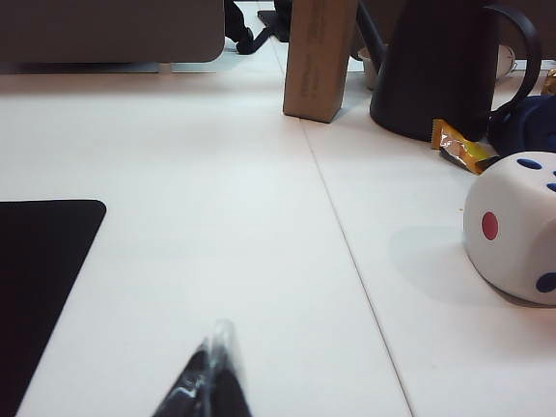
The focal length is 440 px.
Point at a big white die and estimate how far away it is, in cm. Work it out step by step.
Location: (510, 211)
Opposite edges: (509, 156), (509, 293)
Size in the image = 293 - 156 = 137 px
Actual size ≈ 9.4 cm
Distance from the camera = focal length * actual size / size in the image = 440 * 9.4 / 137 = 30.2 cm
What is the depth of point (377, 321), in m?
0.29
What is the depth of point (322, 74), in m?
0.55
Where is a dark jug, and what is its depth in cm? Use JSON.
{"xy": [436, 73], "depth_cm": 49.2}
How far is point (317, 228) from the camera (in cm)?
37.5
